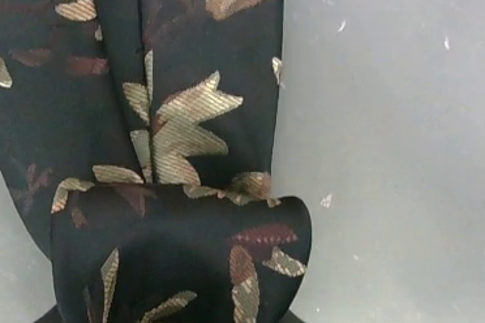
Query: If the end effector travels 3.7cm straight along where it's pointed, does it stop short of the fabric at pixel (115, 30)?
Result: no
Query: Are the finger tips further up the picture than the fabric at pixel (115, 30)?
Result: no
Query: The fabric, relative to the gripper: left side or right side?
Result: left
